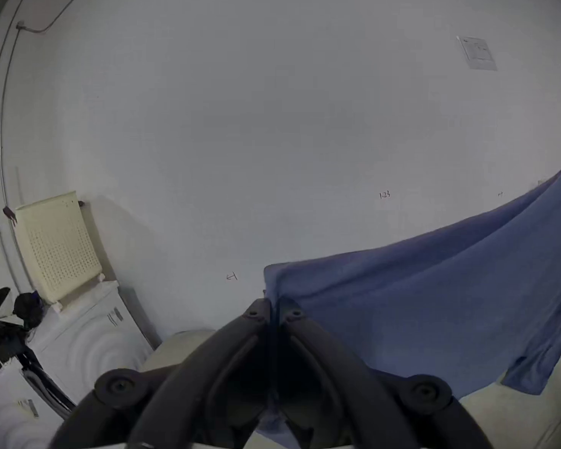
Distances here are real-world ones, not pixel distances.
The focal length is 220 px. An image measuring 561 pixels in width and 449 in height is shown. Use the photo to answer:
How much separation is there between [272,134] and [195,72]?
401mm

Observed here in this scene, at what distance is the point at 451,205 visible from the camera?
66.4 cm

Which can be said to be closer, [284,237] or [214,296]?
[284,237]

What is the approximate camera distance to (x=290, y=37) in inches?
22.42

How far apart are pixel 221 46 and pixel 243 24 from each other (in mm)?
122

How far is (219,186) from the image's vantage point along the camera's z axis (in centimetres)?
75.4

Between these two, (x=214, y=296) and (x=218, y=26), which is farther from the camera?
(x=214, y=296)

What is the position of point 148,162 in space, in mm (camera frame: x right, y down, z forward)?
(-546, -249, 763)

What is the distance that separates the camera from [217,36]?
0.586 metres

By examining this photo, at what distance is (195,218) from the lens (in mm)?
801

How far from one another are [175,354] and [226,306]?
1.041 feet

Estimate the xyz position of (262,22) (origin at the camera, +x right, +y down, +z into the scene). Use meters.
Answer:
(-0.064, -0.737, 0.557)

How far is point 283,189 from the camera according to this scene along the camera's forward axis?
0.729 m

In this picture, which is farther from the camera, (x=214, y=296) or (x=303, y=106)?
(x=214, y=296)

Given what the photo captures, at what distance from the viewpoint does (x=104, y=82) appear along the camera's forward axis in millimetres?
670

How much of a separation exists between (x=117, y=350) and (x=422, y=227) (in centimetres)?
139.6

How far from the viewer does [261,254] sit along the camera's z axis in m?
0.804

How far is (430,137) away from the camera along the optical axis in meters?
0.611

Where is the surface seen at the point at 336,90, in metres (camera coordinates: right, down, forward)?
(0.191, -0.441, 0.614)

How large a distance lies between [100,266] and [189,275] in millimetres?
531

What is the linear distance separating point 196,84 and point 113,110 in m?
0.470
